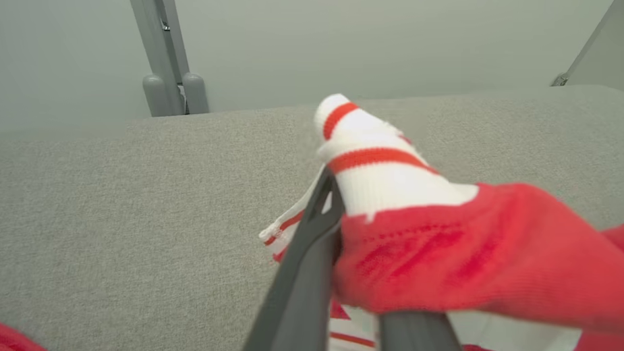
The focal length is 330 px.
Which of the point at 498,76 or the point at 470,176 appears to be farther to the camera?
the point at 498,76

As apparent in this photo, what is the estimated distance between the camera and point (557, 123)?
42.0 cm

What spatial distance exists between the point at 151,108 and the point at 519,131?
2.031ft

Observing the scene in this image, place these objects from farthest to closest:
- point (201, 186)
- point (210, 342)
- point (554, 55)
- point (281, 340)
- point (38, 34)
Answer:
point (554, 55) → point (38, 34) → point (201, 186) → point (210, 342) → point (281, 340)

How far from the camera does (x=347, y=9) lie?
0.57 metres

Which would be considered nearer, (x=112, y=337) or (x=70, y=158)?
(x=112, y=337)

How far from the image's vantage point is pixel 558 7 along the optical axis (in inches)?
24.23

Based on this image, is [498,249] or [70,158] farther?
[70,158]

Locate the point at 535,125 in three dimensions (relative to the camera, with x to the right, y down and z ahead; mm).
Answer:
(302, -67, 413)

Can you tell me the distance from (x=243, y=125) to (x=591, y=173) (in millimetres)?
407

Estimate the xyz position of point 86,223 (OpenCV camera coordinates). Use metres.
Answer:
(-0.180, 0.038, 0.277)

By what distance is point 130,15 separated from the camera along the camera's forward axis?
51.5 cm

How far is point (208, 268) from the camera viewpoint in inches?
9.98

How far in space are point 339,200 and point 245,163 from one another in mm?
256

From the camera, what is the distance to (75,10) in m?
0.49

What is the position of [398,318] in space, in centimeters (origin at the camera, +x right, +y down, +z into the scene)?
(1.6, 2.6, 6.1)

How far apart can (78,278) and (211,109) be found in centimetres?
48.1

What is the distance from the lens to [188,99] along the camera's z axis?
64.3 cm

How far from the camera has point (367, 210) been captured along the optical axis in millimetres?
70

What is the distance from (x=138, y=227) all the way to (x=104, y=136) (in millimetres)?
134

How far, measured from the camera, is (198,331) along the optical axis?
227mm

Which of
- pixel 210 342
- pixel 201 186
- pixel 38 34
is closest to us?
pixel 210 342

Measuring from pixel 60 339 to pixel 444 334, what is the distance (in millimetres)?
258
